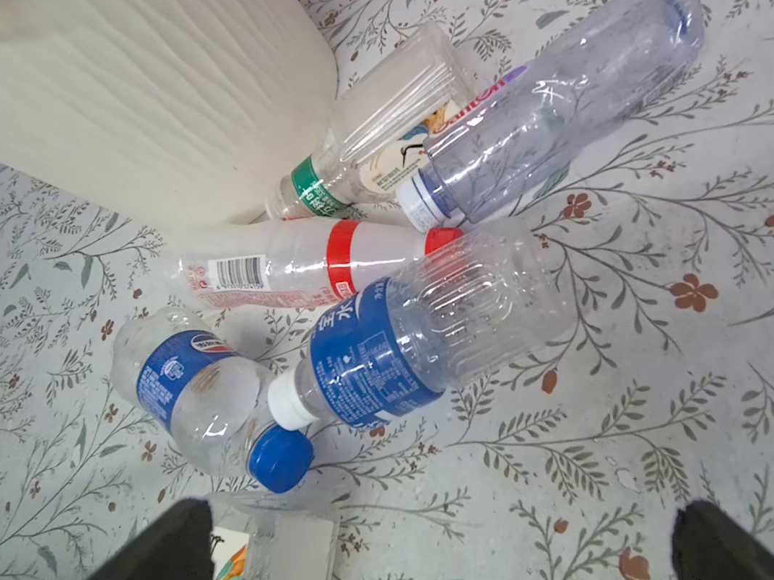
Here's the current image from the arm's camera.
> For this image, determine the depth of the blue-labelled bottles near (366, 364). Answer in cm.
22.4cm
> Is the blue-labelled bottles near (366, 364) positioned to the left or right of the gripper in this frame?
Left
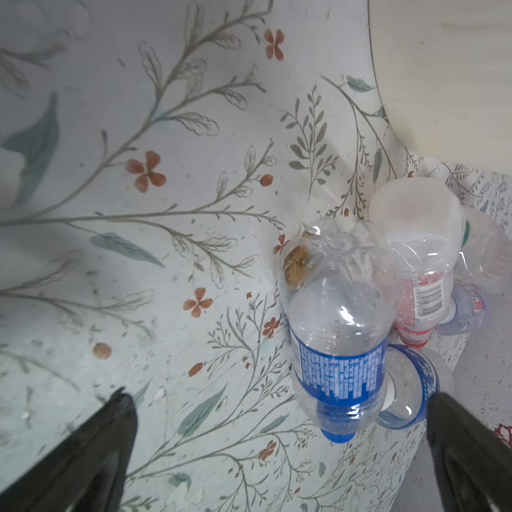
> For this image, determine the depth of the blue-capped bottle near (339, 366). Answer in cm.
16.0cm
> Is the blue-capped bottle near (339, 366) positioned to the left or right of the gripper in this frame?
Right
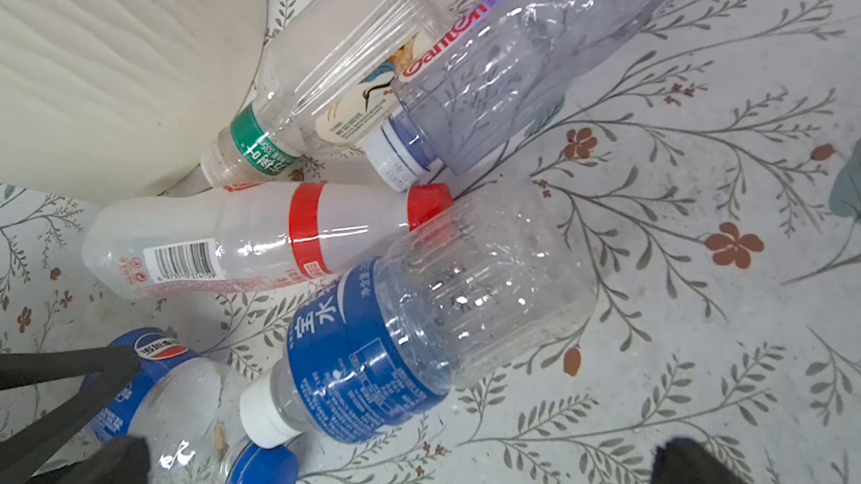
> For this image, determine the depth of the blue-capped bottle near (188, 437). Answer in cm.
24.6cm
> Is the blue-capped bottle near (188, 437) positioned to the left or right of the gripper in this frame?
Left
